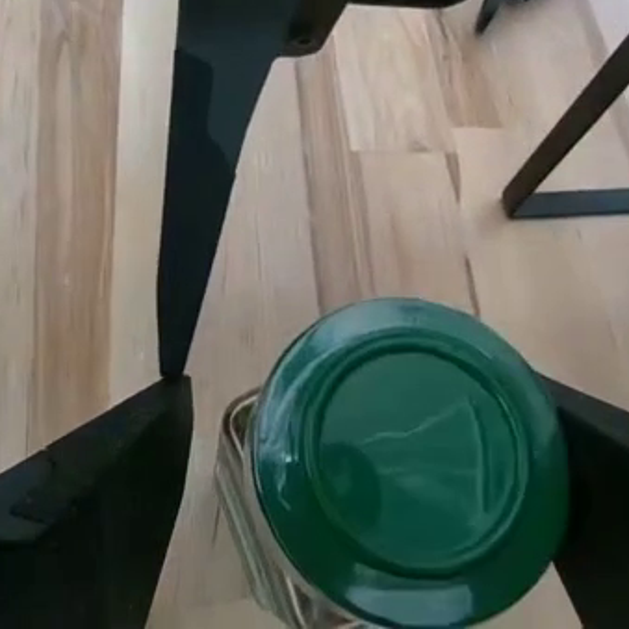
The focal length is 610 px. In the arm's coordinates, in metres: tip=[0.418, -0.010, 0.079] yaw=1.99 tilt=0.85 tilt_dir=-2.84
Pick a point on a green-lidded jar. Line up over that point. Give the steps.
Green-lidded jar: at (403, 448)
Where the gripper would land: (354, 398)
Gap right in the picture: about 0.000 m
Gap up in the picture: about -0.015 m
Picture right, in the arm's axes = (cos(yaw), sin(yaw)) = (cos(1.99), sin(1.99)) = (-0.407, 0.913)
Picture up, in the arm's axes = (-sin(yaw), cos(yaw)) = (-0.913, -0.407)
Move = gap right * picture right + gap up * picture up = 0.000 * (-0.407, 0.913) + (-0.015) * (-0.913, -0.407) = (0.014, 0.006) m
New position = tip + move = (0.418, -0.010) + (0.014, 0.006) = (0.432, -0.004) m
Length of the move = sqrt(0.014^2 + 0.006^2) = 0.015 m
Lined up before moving (within 0.02 m)? 0.015 < 0.02, so yes
